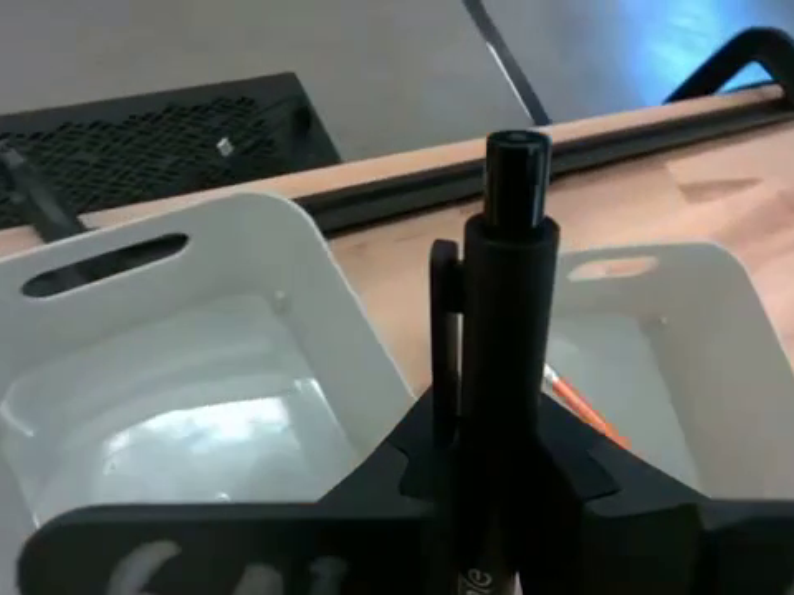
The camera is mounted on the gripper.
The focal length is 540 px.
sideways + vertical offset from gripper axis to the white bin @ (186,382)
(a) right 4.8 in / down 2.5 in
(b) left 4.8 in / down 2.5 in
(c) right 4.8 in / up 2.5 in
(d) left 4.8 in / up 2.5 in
b
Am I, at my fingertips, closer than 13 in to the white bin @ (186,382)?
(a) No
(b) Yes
b
